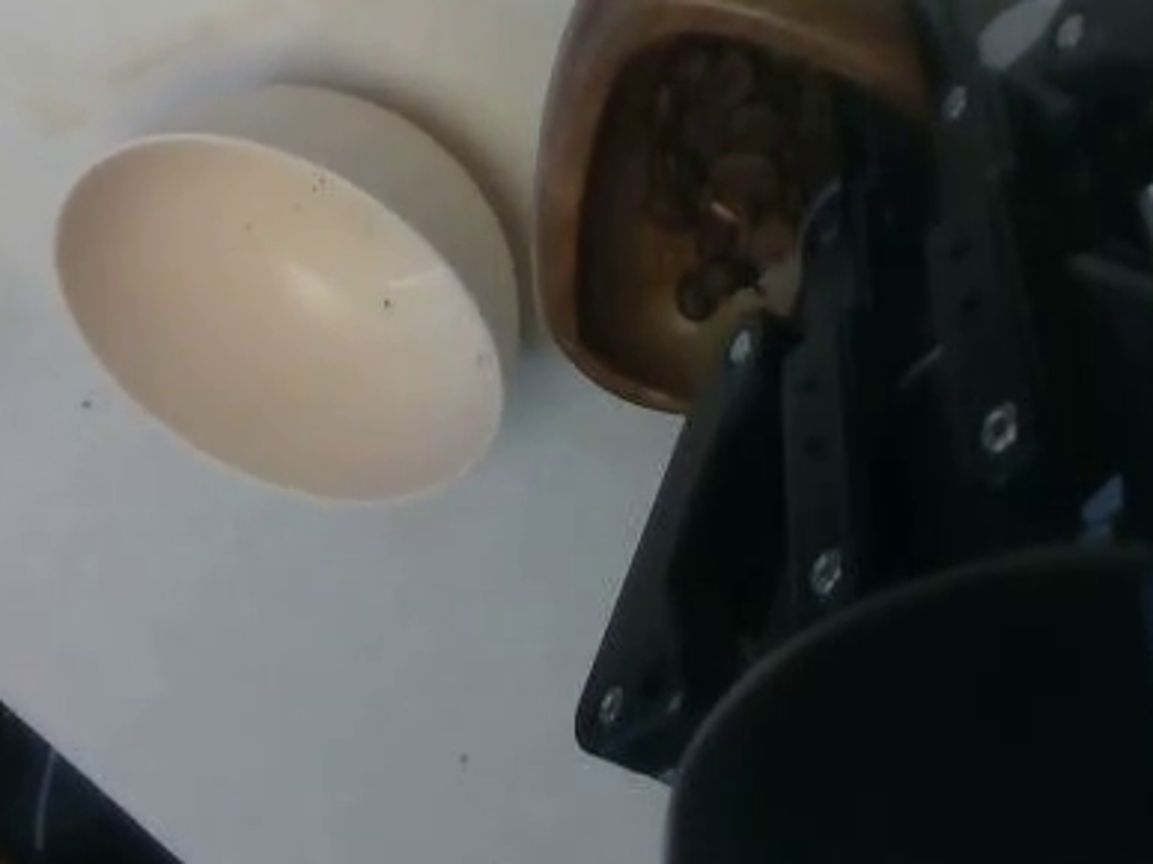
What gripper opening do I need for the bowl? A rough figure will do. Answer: 0.12 m
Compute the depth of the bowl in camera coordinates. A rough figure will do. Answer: 0.50 m
